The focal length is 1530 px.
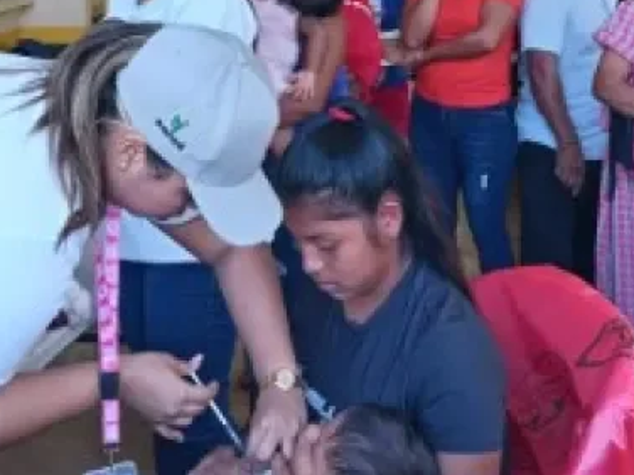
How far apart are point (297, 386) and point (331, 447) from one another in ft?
0.55

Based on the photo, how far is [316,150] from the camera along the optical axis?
211 cm

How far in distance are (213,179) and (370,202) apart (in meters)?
0.40

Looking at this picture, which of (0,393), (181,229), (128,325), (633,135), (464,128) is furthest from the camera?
(464,128)

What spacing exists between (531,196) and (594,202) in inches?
9.5

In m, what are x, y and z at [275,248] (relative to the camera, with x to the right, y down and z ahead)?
(-0.09, 0.02, 3.44)

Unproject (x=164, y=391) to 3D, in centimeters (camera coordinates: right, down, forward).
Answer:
(-20, 20, 202)

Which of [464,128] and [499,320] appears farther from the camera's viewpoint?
[464,128]

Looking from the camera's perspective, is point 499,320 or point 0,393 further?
point 499,320

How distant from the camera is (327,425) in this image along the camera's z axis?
1.98m

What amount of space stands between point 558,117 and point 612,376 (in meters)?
2.61

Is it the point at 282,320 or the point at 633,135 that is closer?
the point at 282,320

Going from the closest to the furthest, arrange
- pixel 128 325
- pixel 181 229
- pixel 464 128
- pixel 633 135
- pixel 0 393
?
pixel 0 393, pixel 181 229, pixel 128 325, pixel 633 135, pixel 464 128

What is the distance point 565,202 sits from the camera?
4563 mm

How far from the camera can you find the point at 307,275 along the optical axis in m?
2.21

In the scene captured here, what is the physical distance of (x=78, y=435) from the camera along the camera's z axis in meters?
4.30

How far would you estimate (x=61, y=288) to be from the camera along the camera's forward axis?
171 centimetres

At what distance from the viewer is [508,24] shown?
4.67 m

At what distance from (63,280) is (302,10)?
8.15 ft

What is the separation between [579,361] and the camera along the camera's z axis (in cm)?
202

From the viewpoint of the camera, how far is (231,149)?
170cm

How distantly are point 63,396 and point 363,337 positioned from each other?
17.1 inches

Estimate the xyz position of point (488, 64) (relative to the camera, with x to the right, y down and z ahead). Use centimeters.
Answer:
(53, -53, 469)
